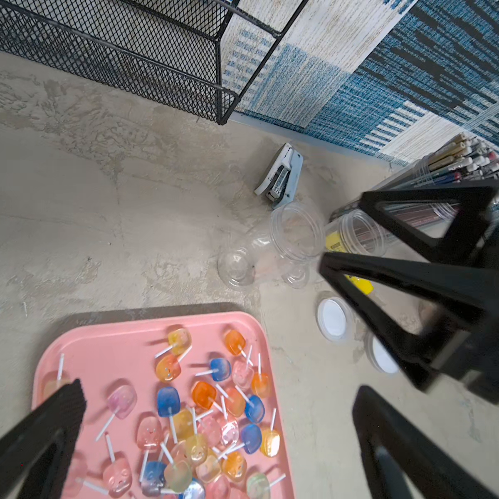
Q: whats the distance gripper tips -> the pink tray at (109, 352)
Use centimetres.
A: 18.0 cm
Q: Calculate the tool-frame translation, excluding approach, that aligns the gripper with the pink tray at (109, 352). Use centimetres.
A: left 9.5 cm; down 10.1 cm
